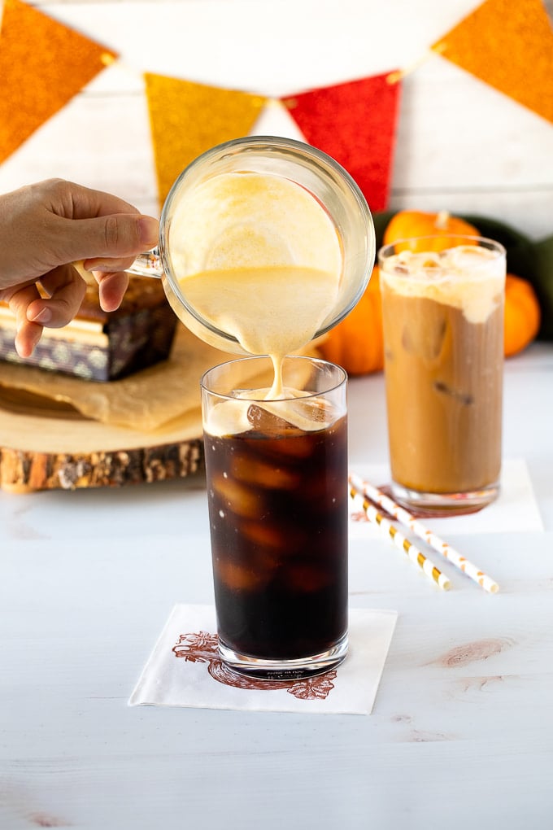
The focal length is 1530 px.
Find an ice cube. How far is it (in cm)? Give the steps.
Location: (263, 473)
Endpoints: (231, 465), (298, 482)
Apparent size = √((298 - 231)² + (482 - 465)²) = 69 px
Actual size ≈ 3.0 cm
Depth = focal length × actual size / apparent size = 1530 × 3.0 / 69 = 66.5 cm
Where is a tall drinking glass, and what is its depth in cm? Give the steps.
Location: (279, 513)
Endpoints: (268, 360), (284, 678)
Apparent size = √((284 - 268)² + (678 - 360)²) = 318 px
Actual size ≈ 14.4 cm
Depth = focal length × actual size / apparent size = 1530 × 14.4 / 318 = 69.3 cm
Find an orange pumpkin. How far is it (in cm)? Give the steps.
Location: (359, 334)
Endpoints: (347, 373), (377, 266)
Apparent size = √((377 - 347)² + (373 - 266)²) = 111 px
Actual size ≈ 8.3 cm
Depth = focal length × actual size / apparent size = 1530 × 8.3 / 111 = 114.4 cm
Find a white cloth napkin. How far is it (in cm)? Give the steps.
Location: (218, 687)
Endpoints: (143, 671), (382, 669)
Apparent size = √((382 - 143)² + (671 - 669)²) = 239 px
Actual size ≈ 11.1 cm
Depth = focal length × actual size / apparent size = 1530 × 11.1 / 239 = 71.1 cm
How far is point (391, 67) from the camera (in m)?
1.227
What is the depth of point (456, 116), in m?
1.245
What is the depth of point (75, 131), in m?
1.269
